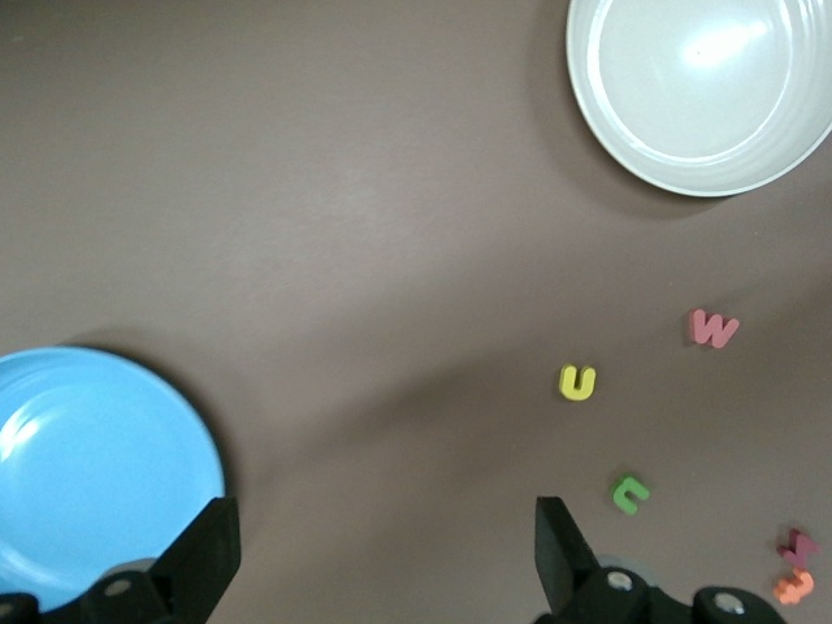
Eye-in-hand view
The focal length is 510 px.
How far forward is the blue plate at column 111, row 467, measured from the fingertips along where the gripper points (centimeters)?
~17.9 centimeters.
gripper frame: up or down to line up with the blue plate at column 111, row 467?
Down.
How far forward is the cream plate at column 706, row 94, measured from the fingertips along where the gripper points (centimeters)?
~20.0 centimeters.
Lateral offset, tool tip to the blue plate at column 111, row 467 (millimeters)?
206 millimeters left.
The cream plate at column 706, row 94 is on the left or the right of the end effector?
Right.
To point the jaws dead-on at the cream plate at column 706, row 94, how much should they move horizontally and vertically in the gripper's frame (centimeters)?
20.8 centimeters right and 20.0 centimeters up.
